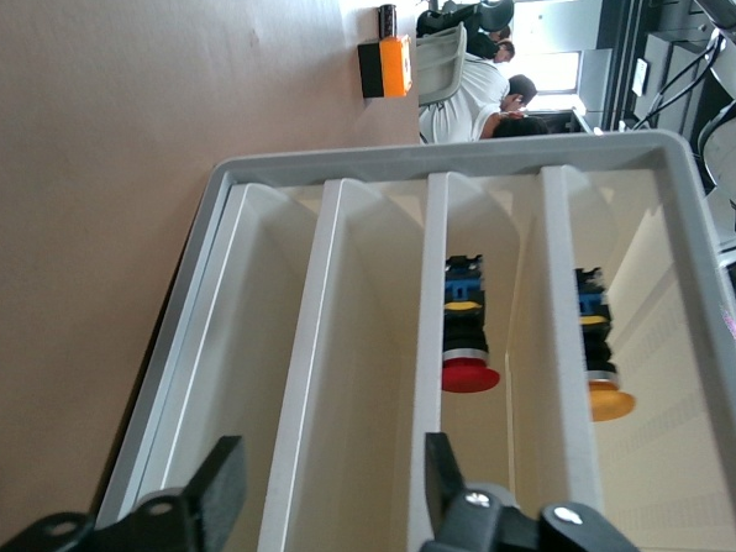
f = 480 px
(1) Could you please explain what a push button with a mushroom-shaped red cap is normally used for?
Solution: It is normally pressed to stop a machine quickly in an emergency.
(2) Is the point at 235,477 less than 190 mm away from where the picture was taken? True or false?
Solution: True.
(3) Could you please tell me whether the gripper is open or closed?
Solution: It is open.
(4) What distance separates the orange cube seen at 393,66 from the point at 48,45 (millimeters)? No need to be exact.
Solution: 584 mm.
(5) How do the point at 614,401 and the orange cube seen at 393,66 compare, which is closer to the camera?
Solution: The point at 614,401.
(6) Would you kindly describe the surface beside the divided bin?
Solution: It is a smooth, plain brownish surface that looks like a tabletop.
